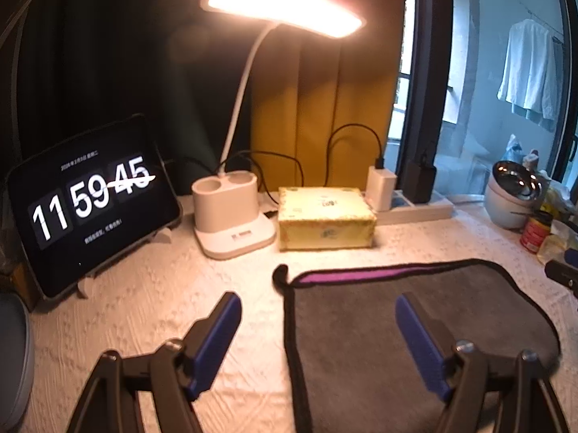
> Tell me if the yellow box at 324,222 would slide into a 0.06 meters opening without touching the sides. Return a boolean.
False
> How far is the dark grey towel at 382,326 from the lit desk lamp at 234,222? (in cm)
Somewhere around 23 centimeters.
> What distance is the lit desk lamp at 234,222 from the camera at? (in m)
Close to 0.32 meters.
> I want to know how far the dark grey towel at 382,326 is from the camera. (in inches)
Roughly 8 inches.
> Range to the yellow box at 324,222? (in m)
0.29 meters.
